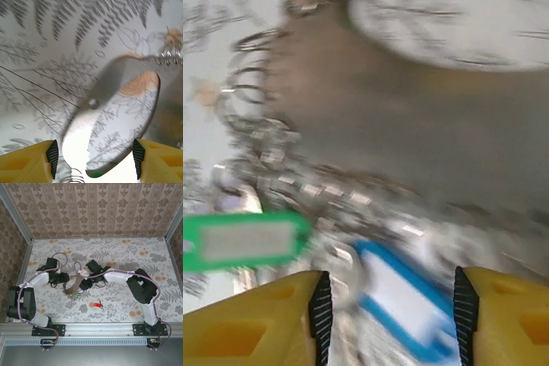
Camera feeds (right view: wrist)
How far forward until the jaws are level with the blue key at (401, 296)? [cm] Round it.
Looks like 3 cm.

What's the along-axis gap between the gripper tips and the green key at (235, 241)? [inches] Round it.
2 in forward.

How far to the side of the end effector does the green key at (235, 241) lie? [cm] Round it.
Roughly 5 cm left.

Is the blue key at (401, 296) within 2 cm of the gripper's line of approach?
no

